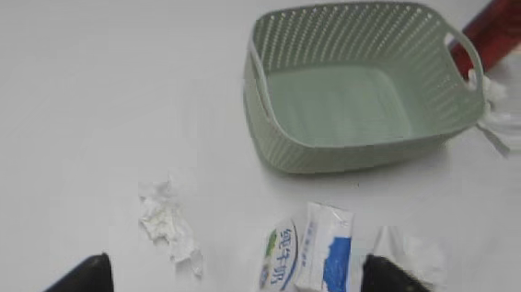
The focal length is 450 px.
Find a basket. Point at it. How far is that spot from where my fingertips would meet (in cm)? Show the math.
Where the fingertips would meet: at (237, 289), depth ≈ 12.0 cm
Basket: at (353, 84), depth ≈ 51.8 cm
Ahead = object depth - fingertip depth = 51.8 - 12.0 = 39.8 cm
Right of the fingertips ≈ 14.0 cm
Down from the fingertips ≈ -12.7 cm
Total distance = sqrt(ahead^2 + right^2 + down^2) = sqrt(39.8^2 + 14.0^2 + (-12.7)^2) = 44.1 cm
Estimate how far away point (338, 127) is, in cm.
49.1
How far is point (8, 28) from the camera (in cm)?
47.9
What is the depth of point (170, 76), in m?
0.49
